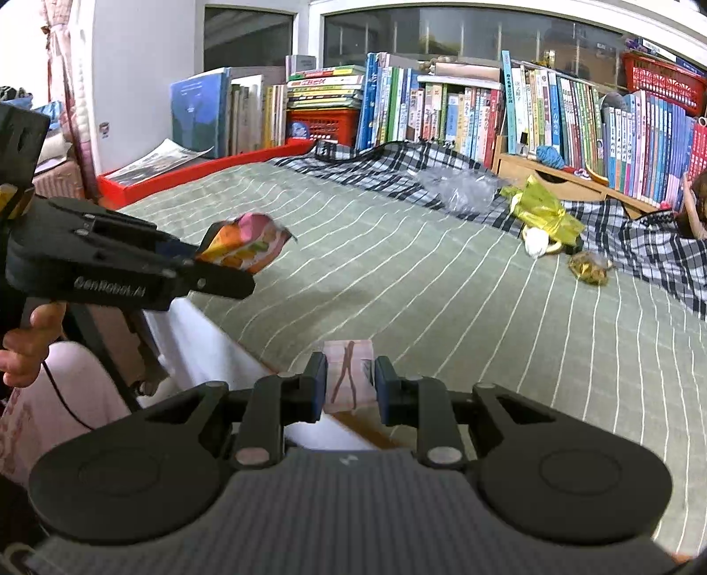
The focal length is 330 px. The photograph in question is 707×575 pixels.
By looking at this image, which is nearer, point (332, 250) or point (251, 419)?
point (251, 419)

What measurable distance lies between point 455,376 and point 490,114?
0.605 m

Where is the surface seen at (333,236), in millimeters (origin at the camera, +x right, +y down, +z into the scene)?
(-20, -57, 407)

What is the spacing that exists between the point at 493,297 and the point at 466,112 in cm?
54.1

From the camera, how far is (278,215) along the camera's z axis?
0.461 m

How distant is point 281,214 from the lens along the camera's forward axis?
465 millimetres

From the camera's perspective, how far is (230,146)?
28.27 inches

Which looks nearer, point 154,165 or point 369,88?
point 154,165

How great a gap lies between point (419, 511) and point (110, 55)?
0.965 metres

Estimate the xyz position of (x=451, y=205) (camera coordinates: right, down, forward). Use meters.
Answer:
(0.160, -0.120, 0.490)

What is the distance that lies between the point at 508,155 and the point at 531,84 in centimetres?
18.5

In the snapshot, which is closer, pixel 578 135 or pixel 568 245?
pixel 568 245

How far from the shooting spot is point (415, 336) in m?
0.259

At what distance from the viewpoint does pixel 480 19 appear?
27.05 inches

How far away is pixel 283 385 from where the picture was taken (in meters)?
0.092

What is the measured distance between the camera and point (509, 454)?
0.173ft

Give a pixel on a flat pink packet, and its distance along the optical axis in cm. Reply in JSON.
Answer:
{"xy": [349, 376], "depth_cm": 12.6}

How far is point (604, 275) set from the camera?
0.302 metres
